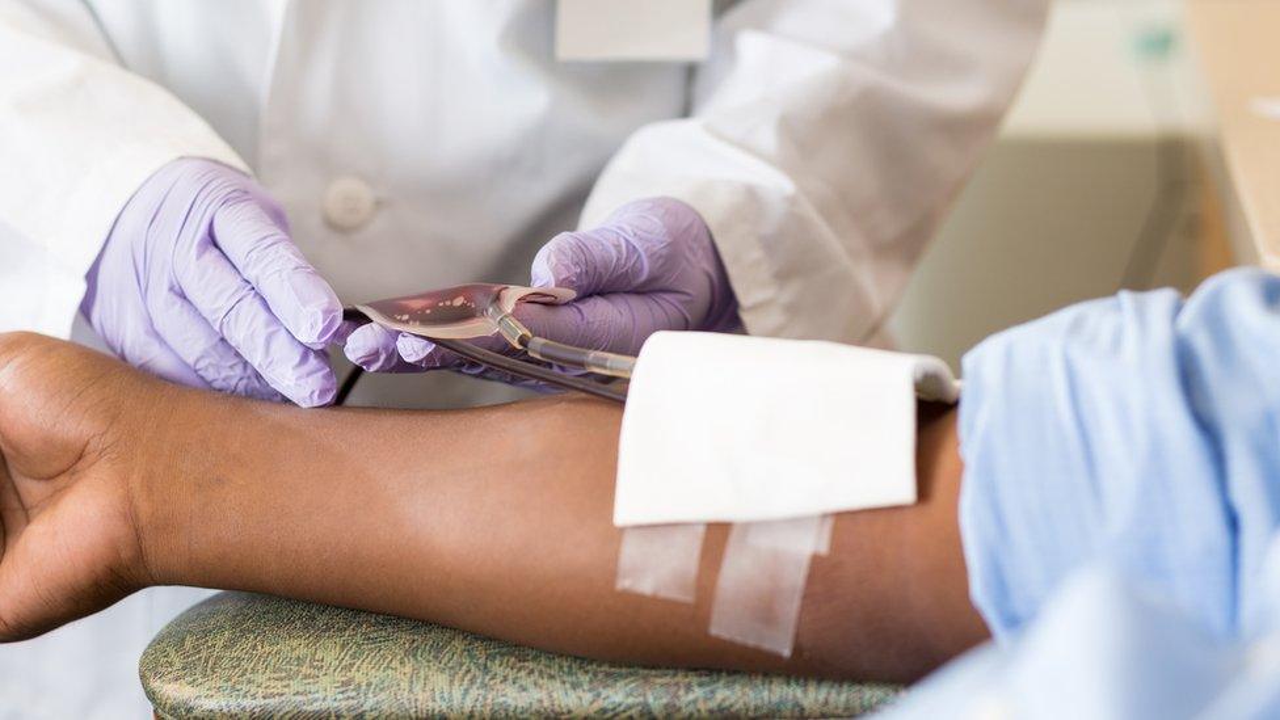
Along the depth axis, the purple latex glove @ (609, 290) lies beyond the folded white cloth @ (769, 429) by 0.165 m.
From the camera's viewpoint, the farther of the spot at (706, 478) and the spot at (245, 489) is the spot at (245, 489).
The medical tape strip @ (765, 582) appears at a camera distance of 0.550 m.
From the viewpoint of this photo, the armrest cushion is 0.567 m away.
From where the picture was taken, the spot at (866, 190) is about 0.845 m away.
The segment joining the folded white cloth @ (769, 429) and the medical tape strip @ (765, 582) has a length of 0.048 m.
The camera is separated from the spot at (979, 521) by 0.513 m.
